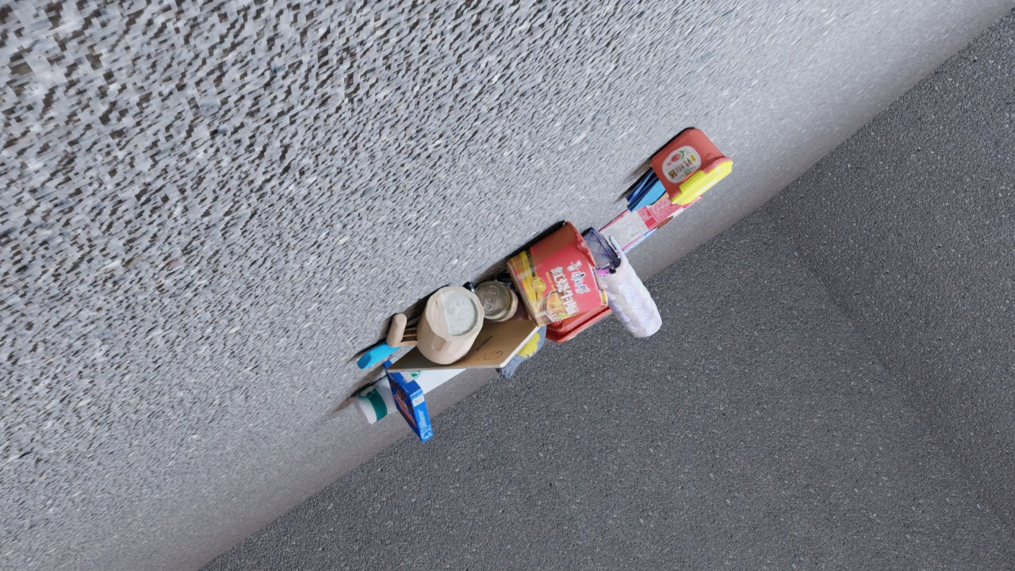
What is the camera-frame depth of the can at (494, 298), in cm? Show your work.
Edge pixels: (478, 299), (518, 299)
Physical size parallel to the image plane ≈ 6.2 cm
Size in pixels = 518 - 478 = 40 px
Focal length ≈ 730 px
Depth = focal length * physical size / size in pixels = 730 * 6.2 / 40 = 113.2 cm
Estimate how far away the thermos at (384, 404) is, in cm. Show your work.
Edge pixels: (370, 424), (463, 369)
Physical size parallel to the image plane ≈ 20.0 cm
Size in pixels = sqrt((463 - 370)^2 + (424 - 369)^2) = 108 px
Depth = focal length * physical size / size in pixels = 730 * 20.0 / 108 = 135.2 cm
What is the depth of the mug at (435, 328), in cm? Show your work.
Edge pixels: (390, 325), (482, 324)
Physical size parallel to the image plane ≈ 12.6 cm
Size in pixels = sqrt((482 - 390)^2 + (325 - 324)^2) = 92 px
Depth = focal length * physical size / size in pixels = 730 * 12.6 / 92 = 100.0 cm
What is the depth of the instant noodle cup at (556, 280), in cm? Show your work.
Edge pixels: (563, 224), (605, 306)
Physical size parallel to the image plane ≈ 13.4 cm
Size in pixels = sqrt((605 - 563)^2 + (306 - 224)^2) = 92 px
Depth = focal length * physical size / size in pixels = 730 * 13.4 / 92 = 106.3 cm
